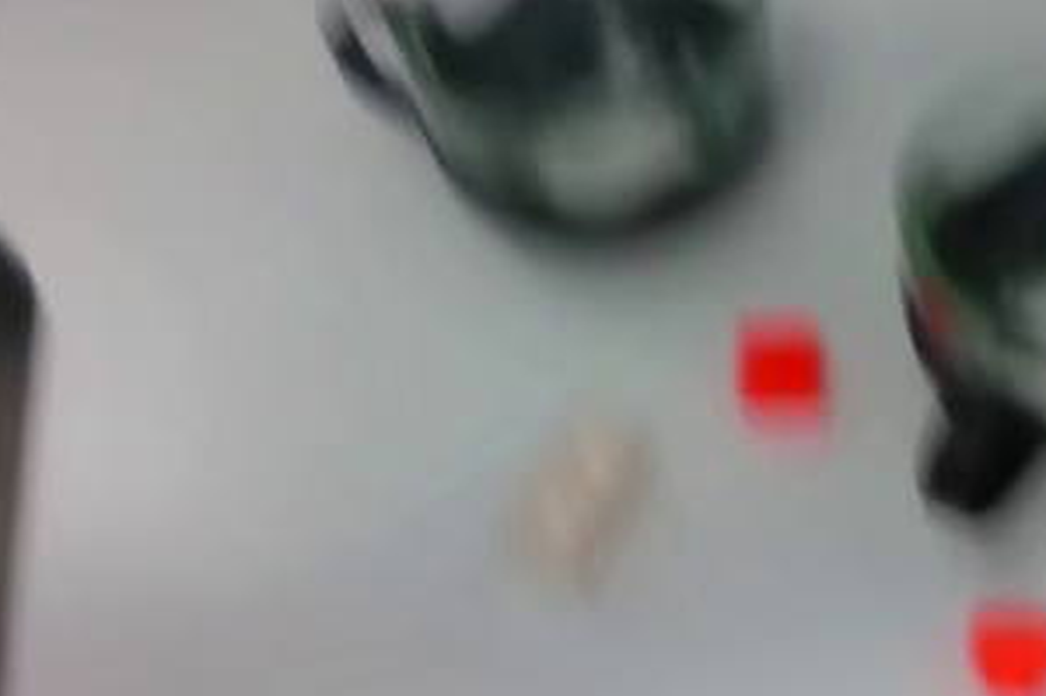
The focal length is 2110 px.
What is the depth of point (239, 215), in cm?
48.3
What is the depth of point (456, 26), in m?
0.468
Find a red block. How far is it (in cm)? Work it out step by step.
Pixel: (781, 351)
Opposite edges: (783, 320), (783, 417)
Apparent span = 417 - 320 = 97 px
Real span ≈ 2.1 cm
Distance = focal length * real span / apparent span = 2110 * 2.1 / 97 = 45.7 cm
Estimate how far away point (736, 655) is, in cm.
39.6
